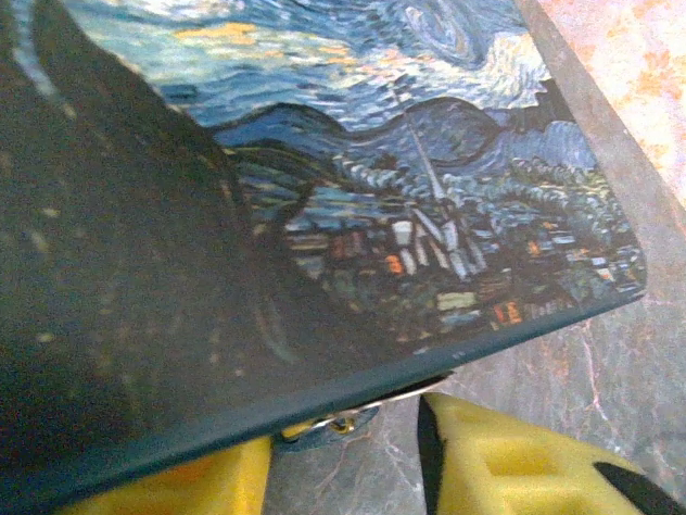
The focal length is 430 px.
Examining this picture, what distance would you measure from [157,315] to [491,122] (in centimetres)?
7.5

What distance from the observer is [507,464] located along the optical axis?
65mm

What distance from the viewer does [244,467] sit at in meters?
0.065

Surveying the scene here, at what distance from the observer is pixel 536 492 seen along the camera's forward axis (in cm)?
5.5

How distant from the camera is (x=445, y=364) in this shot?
0.199 feet

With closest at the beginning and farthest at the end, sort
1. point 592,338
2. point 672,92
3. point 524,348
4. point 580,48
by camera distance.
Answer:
point 524,348, point 592,338, point 672,92, point 580,48

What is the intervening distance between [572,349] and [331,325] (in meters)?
0.199

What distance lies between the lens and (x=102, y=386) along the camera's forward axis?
0.040 meters

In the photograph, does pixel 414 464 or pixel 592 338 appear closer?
pixel 414 464

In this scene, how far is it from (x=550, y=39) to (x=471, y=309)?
0.445 meters

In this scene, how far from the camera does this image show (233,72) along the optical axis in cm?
6.0

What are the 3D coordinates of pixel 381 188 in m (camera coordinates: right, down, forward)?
(0.006, -0.011, 0.067)

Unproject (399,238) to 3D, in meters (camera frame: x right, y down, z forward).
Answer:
(0.009, -0.003, 0.064)

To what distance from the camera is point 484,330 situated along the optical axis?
0.066 m

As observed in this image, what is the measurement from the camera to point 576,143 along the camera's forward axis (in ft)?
0.359

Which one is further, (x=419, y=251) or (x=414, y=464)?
(x=414, y=464)

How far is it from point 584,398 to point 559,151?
0.148 m
